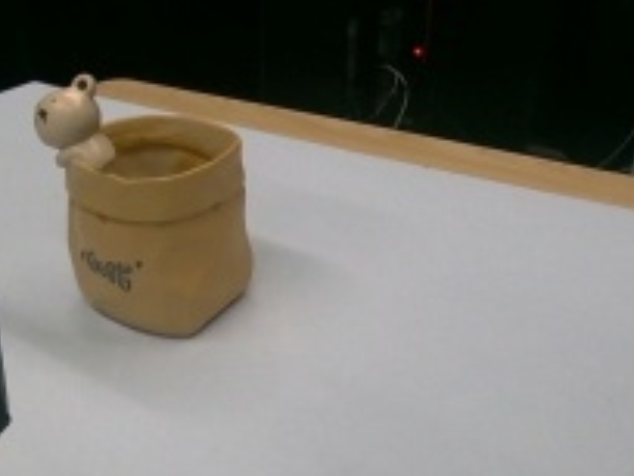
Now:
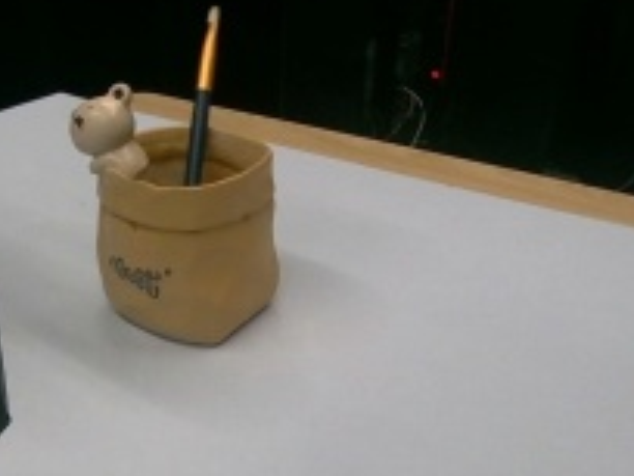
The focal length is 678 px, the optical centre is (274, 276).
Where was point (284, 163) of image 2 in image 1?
[257, 150]
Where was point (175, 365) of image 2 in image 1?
[150, 358]
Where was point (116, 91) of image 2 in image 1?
[80, 82]
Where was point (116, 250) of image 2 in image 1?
[87, 244]
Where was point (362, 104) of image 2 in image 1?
[344, 84]
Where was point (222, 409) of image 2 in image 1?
[197, 401]
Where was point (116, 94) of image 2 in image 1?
[80, 85]
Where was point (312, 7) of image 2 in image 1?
out of view
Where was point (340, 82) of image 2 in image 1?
[322, 62]
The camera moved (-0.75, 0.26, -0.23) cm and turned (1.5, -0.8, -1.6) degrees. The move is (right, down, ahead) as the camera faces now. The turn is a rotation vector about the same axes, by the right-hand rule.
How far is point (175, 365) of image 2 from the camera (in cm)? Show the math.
Match in image 1: (150, 358)
Lens distortion: small
Corrected for the turn = (150, 358) rotated by (-1.5, 0.8, 1.6) degrees = (157, 372)
Disparity in x = 157 - 175 = -18 px
Pixels from centre = 157 - 274 = -117 px
Depth = (focal length * move right - pixels from centre * move ahead) / disparity = (678 * (-0.75) - (-117) * (-0.23)) / (-18) = (-508.5 - 26.91) / (-18) = -535.41 / (-18) = 29.7 cm
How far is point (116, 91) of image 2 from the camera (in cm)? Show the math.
Match in image 1: (80, 82)
Lens distortion: small
Corrected for the turn = (80, 82) rotated by (-1.5, 0.8, 1.6) degrees = (97, 97)
Disparity in x = 97 - 116 = -19 px
Pixels from centre = 97 - 274 = -177 px
Depth = (focal length * move right - pixels from centre * move ahead) / disparity = (678 * (-0.75) - (-177) * (-0.23)) / (-19) = (-508.5 - 40.71) / (-19) = -549.21 / (-19) = 28.9 cm
